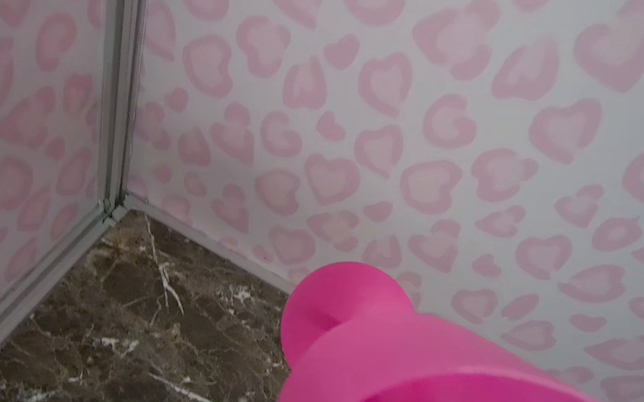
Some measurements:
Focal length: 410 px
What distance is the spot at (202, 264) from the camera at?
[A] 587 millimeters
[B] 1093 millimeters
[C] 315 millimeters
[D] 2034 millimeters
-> A
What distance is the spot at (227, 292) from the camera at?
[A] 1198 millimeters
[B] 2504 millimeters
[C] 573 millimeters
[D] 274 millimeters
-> C
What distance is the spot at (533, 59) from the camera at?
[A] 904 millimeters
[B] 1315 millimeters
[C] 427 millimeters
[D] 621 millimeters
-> C
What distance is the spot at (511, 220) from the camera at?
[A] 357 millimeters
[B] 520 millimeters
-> B
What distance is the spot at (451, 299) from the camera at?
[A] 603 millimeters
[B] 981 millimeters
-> A
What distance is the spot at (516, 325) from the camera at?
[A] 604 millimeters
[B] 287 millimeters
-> A
